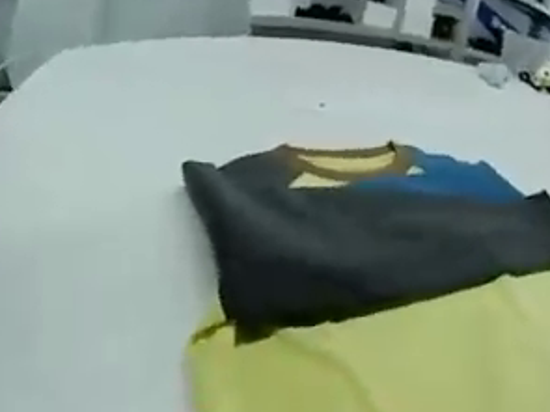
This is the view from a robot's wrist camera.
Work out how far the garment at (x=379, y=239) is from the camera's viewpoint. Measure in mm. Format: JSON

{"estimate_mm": 258}

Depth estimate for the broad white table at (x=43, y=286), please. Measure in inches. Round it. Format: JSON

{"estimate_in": 8}

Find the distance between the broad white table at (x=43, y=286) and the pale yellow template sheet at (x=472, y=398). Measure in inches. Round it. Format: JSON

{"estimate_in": 10}

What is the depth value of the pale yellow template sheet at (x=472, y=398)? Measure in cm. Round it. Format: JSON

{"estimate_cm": 16}

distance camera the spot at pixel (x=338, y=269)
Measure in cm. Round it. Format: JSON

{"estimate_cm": 22}

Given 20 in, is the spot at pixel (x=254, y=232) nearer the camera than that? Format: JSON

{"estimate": true}

